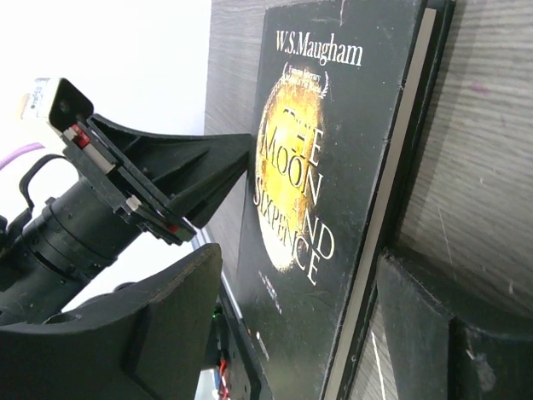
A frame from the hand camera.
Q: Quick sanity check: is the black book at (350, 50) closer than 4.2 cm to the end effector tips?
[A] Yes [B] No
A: B
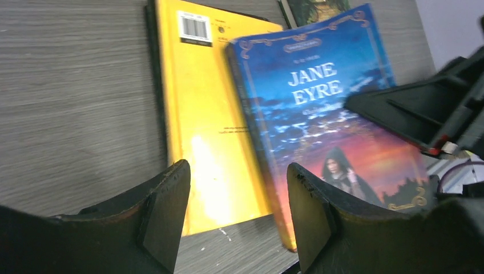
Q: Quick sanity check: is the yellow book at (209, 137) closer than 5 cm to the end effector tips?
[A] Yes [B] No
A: B
